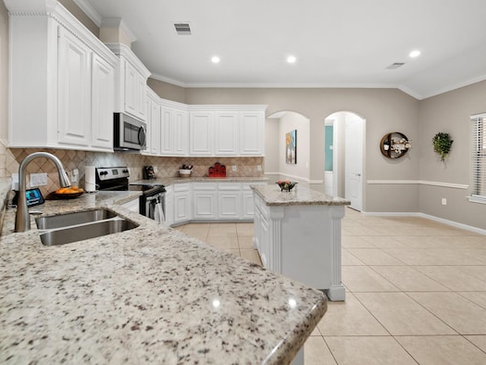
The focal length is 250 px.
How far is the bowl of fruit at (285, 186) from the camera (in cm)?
272.5
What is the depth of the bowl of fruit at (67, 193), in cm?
209.2
